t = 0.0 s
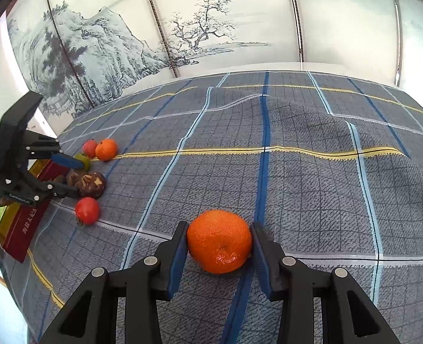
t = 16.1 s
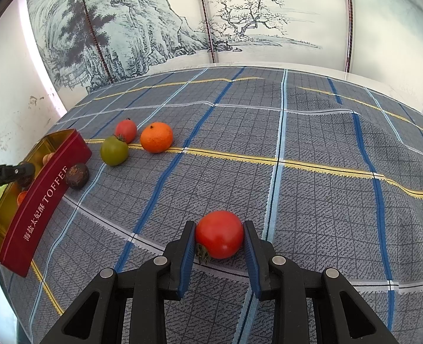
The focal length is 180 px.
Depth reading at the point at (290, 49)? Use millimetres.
I'd estimate 465 mm.
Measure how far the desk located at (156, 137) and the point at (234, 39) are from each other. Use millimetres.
Roughly 544 mm in a straight line.
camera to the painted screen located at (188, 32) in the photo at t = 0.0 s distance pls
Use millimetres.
Around 520 mm.
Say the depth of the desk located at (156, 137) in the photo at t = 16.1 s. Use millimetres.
Its depth is about 191 mm.
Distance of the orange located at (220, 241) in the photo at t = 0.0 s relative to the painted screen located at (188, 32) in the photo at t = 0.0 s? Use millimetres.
Roughly 705 mm.
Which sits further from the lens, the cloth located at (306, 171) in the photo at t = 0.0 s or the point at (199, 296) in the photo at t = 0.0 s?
I'd go with the cloth located at (306, 171) in the photo at t = 0.0 s.
